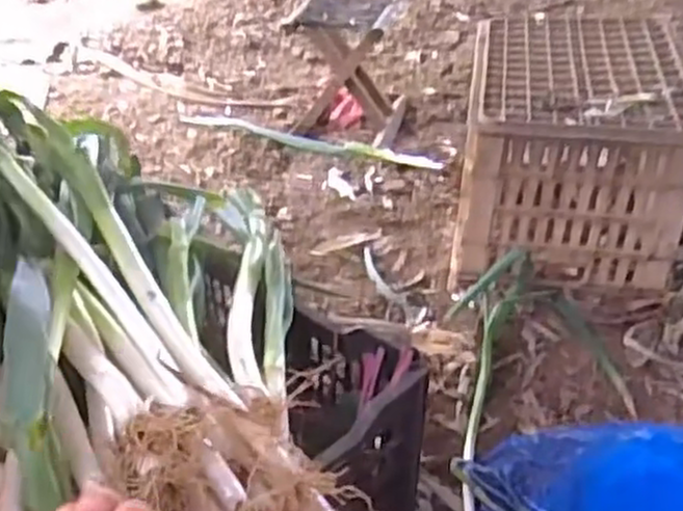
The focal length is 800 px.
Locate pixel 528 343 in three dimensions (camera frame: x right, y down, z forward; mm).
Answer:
(281, 135, 1231)

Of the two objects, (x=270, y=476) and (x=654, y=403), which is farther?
(x=654, y=403)

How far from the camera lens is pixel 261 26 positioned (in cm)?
239.1

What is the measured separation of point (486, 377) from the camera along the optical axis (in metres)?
1.14

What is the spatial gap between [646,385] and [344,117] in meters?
0.98

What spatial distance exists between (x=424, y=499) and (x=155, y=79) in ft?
4.98

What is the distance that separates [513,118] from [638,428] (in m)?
0.47

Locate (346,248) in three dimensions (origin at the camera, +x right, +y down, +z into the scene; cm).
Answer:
(0.7, -1.1, 146.1)

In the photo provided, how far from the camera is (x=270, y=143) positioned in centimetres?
175.6

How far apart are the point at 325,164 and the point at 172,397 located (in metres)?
1.12

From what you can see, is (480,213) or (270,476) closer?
(270,476)

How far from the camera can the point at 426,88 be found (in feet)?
6.57

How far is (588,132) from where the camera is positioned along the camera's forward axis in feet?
3.88

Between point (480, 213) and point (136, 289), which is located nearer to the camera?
point (136, 289)

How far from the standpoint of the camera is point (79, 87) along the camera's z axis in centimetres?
208.9

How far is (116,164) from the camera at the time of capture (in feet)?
3.16

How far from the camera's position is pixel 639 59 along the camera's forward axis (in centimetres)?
138.7

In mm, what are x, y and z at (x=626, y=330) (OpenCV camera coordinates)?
(428, 116, 1241)

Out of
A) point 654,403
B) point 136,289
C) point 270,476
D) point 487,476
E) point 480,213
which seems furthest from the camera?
point 480,213

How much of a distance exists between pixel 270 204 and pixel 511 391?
64.0cm

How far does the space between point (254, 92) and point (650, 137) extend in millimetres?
1126

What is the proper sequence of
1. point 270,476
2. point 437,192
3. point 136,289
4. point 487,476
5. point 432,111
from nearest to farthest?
point 270,476 → point 136,289 → point 487,476 → point 437,192 → point 432,111

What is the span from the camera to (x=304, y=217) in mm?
1530
